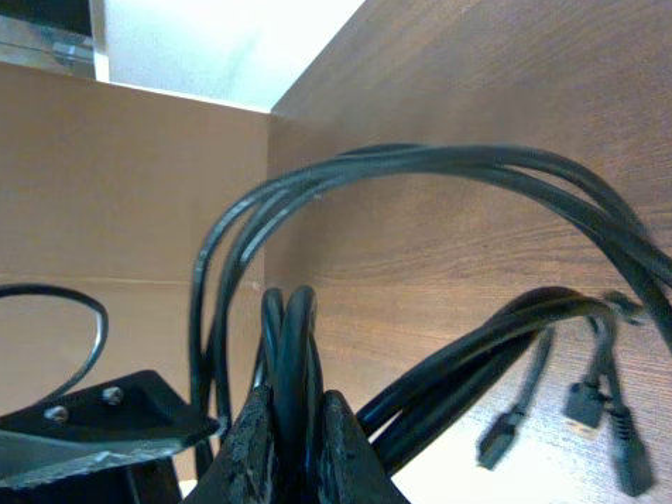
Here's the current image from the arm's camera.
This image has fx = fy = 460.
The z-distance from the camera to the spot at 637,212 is 31.5 cm.
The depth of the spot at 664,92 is 30.4 cm.
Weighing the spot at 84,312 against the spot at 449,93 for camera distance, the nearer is the spot at 449,93.
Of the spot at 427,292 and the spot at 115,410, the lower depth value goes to the spot at 115,410.
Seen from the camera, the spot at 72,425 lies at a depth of 15.8 cm.
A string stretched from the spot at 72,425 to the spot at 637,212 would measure 34.5 cm.
